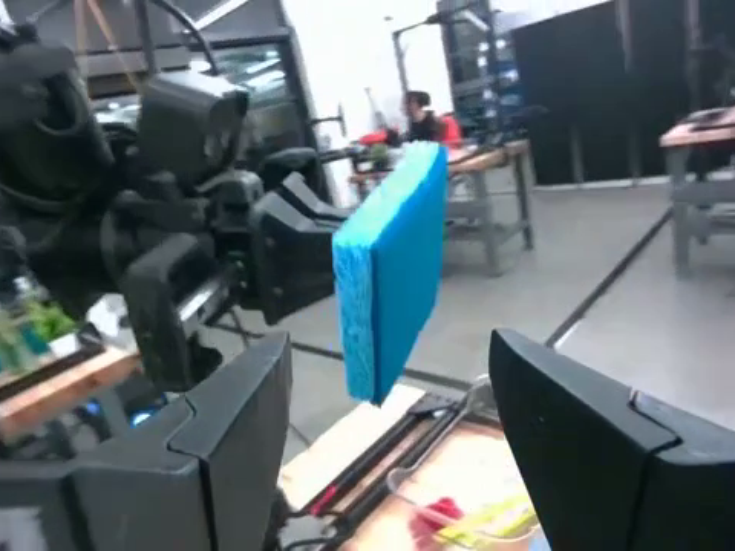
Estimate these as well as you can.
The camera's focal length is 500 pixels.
1. Give me the range from the camera to pixel (646,78). Report lengths in meters. Digits only.
4.44
2. Give me the range from the camera to pixel (481,156). Report lengths in meters. Digits only.
3.39
3. Give me the range from the camera to pixel (303,438). Report lengths in meters. Digits only.
2.29
4. Give me the range from the camera to pixel (639,288). Report lengths in meters. Digits only.
2.89
